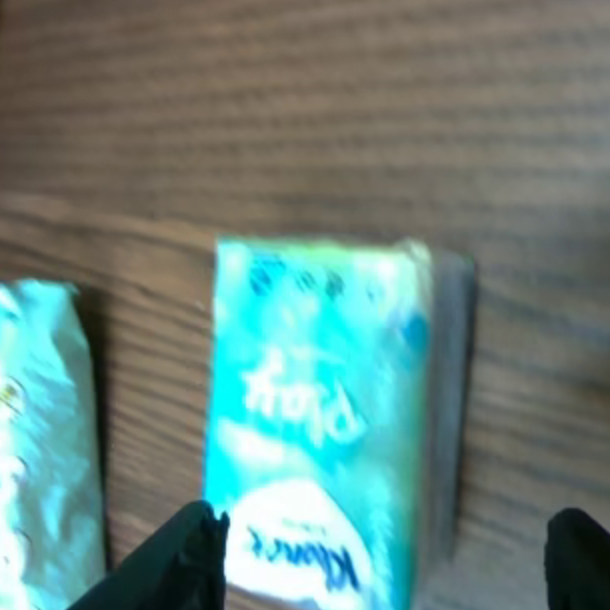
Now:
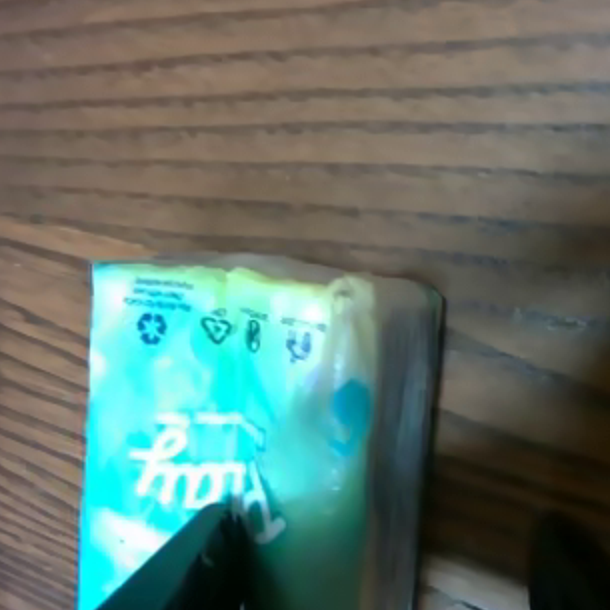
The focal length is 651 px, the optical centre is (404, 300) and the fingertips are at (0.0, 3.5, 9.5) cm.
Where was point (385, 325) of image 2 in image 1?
[438, 278]
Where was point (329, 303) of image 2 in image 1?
[396, 261]
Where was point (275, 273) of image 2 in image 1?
[353, 242]
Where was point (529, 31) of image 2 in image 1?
[539, 69]
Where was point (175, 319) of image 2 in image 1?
[278, 278]
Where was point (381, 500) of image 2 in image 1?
[434, 408]
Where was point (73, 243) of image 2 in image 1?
[183, 233]
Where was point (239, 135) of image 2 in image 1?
[317, 146]
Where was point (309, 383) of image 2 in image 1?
[384, 319]
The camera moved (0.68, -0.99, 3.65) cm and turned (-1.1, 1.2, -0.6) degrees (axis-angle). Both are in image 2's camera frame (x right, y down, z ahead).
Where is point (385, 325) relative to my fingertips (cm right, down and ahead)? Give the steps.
Same point in image 1: (438, 278)
Lens distortion: small
Corrected for the turn = (438, 278) rotated by (1.1, -1.2, 0.6) degrees = (425, 266)
Disparity in y = 266 - 325 = -59 px
Pixels from centre = 266 - 300 = -34 px
Depth = (focal length * move down - pixels from centre * move ahead) / disparity = (651 * (-0.99) - (-34) * 3.65) / (-59) = (-644.49 - (-124.1)) / (-59) = -520.39 / (-59) = 8.8 cm
Right of the camera = (x - centre x) * depth / focal length = (385 - 404) * 8.8 / 651 = -0.3 cm
Down from the camera = (y - centre y) * depth / focal length = (325 - 300) * 8.8 / 651 = 0.3 cm
From the fingertips = (right, down, depth) - fingertips = (-0.3, 0.3, 8.8) - (0.0, 3.5, 9.5) = (-0.3, -3.2, -0.7) cm
Between the fingers? no
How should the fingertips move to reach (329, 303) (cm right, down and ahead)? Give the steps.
Same point in image 1: (396, 261)
Lens distortion: small
Corrected for the turn = (396, 261) rotated by (1.1, -1.2, 0.6) degrees = (383, 248)
Disparity in y = 248 - 303 = -55 px
Pixels from centre = 248 - 300 = -52 px
Depth = (focal length * move down - pixels from centre * move ahead) / disparity = (651 * (-0.99) - (-52) * 3.65) / (-55) = (-644.49 - (-189.8)) / (-55) = -454.69 / (-55) = 8.3 cm
Right of the camera = (x - centre x) * depth / focal length = (329 - 404) * 8.3 / 651 = -1.0 cm
Down from the camera = (y - centre y) * depth / focal length = (303 - 300) * 8.3 / 651 = 0.0 cm
From the fingertips = (right, down, depth) - fingertips = (-1.0, 0.0, 8.3) - (0.0, 3.5, 9.5) = (-1.0, -3.5, -1.2) cm
Between the fingers? no
